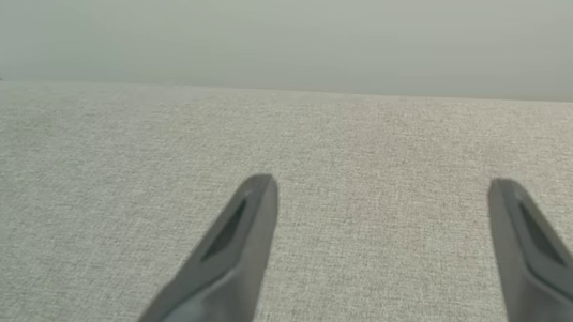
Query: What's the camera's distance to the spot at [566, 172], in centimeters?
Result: The estimated depth of the spot at [566, 172] from the camera is 33.8 cm.
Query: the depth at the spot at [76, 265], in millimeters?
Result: The distance between the lens and the spot at [76, 265] is 316 mm.
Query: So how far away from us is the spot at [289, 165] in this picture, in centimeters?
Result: Relative to the camera, the spot at [289, 165] sits at a depth of 37.4 cm.
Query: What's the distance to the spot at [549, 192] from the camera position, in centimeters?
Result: From where the picture was taken, the spot at [549, 192] is about 32.4 cm away.
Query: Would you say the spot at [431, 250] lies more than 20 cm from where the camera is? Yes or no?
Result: yes
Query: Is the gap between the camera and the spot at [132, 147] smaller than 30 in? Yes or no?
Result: yes
